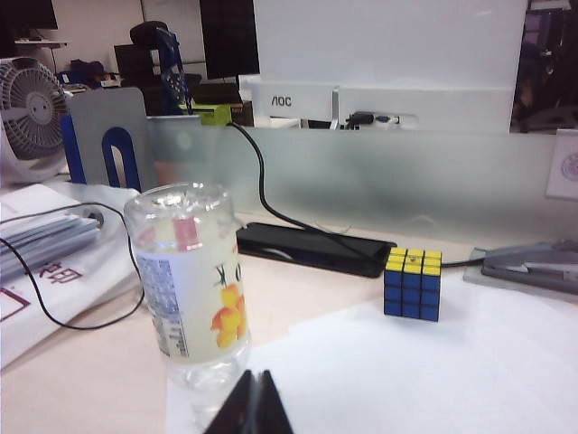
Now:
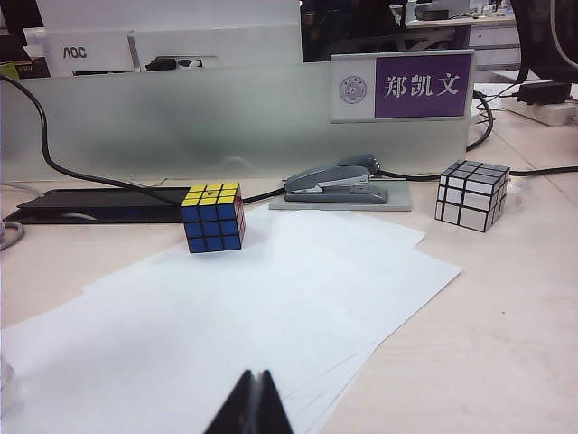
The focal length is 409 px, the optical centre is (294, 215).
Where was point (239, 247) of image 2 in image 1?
[436, 319]
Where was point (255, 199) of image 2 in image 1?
[447, 265]
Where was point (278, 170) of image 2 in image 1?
[469, 235]
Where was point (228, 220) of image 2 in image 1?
[431, 291]
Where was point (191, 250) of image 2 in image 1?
[385, 312]
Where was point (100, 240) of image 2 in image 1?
[298, 282]
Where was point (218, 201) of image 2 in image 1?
[423, 270]
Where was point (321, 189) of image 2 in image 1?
[527, 269]
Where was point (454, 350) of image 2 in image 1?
out of view
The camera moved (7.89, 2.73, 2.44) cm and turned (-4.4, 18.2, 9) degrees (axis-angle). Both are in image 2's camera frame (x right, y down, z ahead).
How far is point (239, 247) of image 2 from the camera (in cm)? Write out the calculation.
Match in image 1: (436, 319)
Lens distortion: small
Corrected for the turn = (436, 319) rotated by (4.4, -18.2, -9) degrees = (311, 269)
Parallax in x = 311 - 239 = 72 px
Pixels from centre = 311 - 294 = 17 px
Depth = (focal length · move right - pixels from centre · move ahead) / parallax = (409 · 7.89 - 17 · 2.44) / 72 = (3227.01 - 41.48) / 72 = 3185.53 / 72 = 44.2 cm
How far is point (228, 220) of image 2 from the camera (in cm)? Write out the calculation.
Match in image 1: (431, 291)
Lens distortion: small
Corrected for the turn = (431, 291) rotated by (4.4, -18.2, -9) degrees = (303, 245)
Parallax in x = 303 - 228 = 75 px
Pixels from centre = 303 - 294 = 9 px
Depth = (focal length · move right - pixels from centre · move ahead) / parallax = (409 · 7.89 - 9 · 2.44) / 75 = (3227.01 - 21.96) / 75 = 3205.05 / 75 = 42.7 cm
